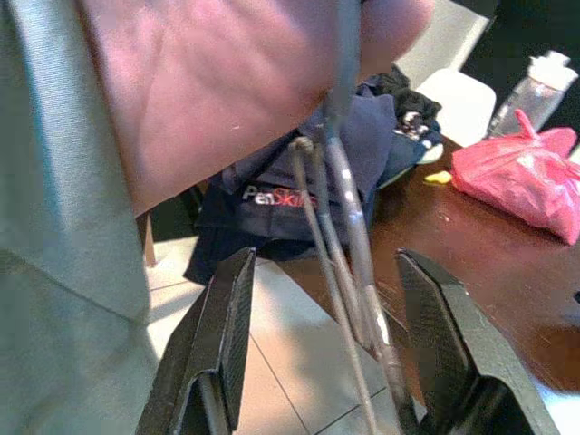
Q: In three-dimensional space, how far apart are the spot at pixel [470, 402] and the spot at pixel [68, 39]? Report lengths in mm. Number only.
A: 119
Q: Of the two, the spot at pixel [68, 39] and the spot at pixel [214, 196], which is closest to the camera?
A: spot at pixel [68, 39]
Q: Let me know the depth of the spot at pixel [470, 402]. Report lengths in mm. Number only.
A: 70
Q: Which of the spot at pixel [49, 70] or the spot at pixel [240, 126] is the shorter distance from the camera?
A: spot at pixel [49, 70]
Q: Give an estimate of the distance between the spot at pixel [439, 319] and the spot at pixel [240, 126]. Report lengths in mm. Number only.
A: 76
